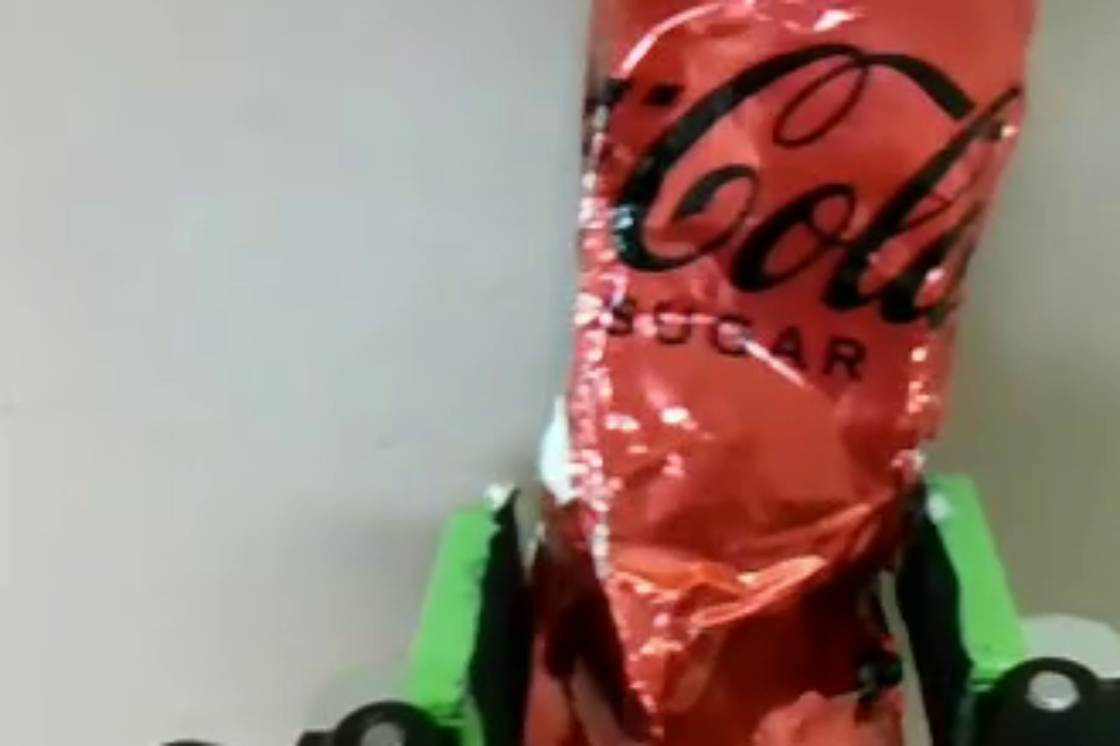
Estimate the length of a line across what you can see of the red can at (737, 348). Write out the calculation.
Physical span ≈ 3.9 cm
Endpoints: (575, 333), (948, 369)
Span in pixels = √((948 - 575)² + (369 - 333)²) = 375 px
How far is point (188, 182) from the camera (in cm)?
16.1
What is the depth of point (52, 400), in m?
0.17
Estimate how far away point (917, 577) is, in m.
0.13
